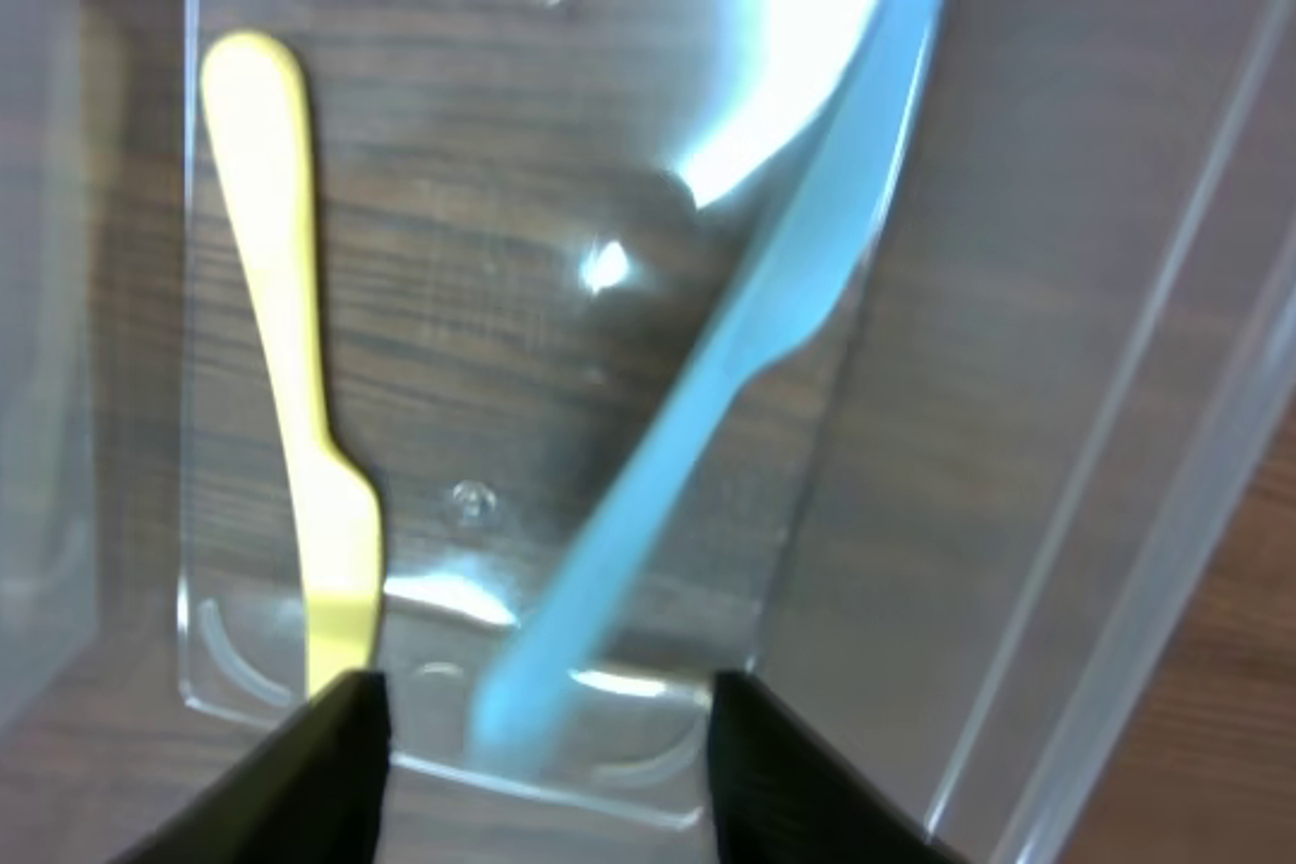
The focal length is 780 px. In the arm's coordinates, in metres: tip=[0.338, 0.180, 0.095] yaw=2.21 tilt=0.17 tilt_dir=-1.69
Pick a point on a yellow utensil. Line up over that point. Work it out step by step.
Yellow utensil: at (255, 82)
Spot straight below the gripper: (587, 445)
Error right in the image ~ -0.074 m
Error up in the image ~ 0.083 m
Image right, in the arm's axes = (cos(yaw), sin(yaw)) = (cos(2.21), sin(2.21)) = (-0.597, 0.803)
Image up, in the arm's axes = (-sin(yaw), cos(yaw)) = (-0.803, -0.597)
Move = error right * image right + error up * image up = -0.074 * (-0.597, 0.803) + 0.083 * (-0.803, -0.597) = (-0.022, -0.109) m
Target = tip + move = (0.338, 0.180) + (-0.022, -0.109) = (0.316, 0.071) m
Length of the move = sqrt((-0.022)**2 + (-0.109)**2) = 0.111 m
Lined up to begin with (within 0.02 m)? 0.111 >= 0.02, so no
